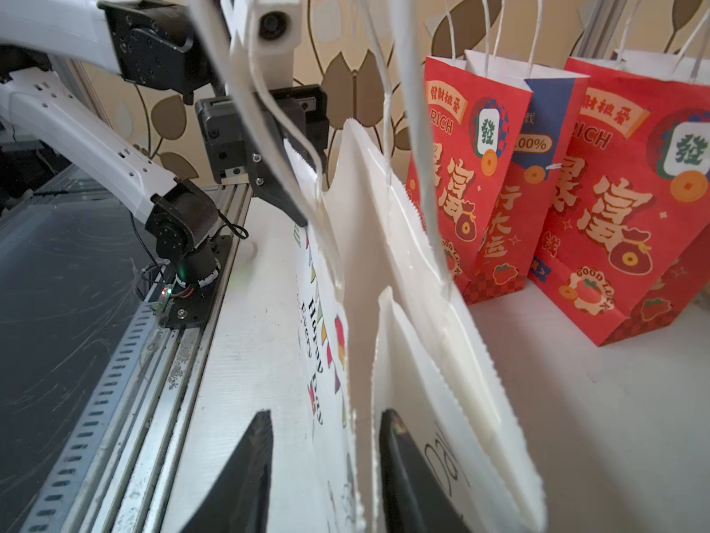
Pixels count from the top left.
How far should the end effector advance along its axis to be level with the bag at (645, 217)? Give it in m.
Approx. 0.231 m.

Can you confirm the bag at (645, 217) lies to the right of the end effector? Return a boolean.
true

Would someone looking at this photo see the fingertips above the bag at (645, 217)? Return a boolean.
False.

